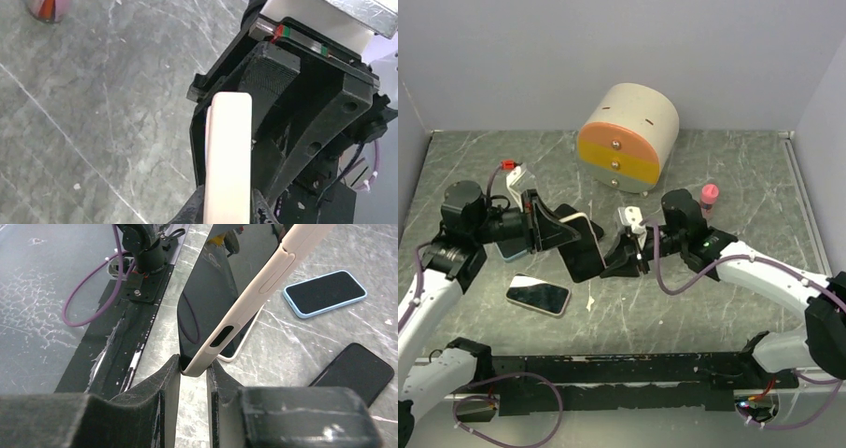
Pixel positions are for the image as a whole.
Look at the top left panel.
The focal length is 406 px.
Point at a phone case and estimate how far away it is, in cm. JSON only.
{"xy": [227, 136], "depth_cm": 11.3}
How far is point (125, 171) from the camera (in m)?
0.449
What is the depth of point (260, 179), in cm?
24.3
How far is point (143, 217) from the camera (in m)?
0.433
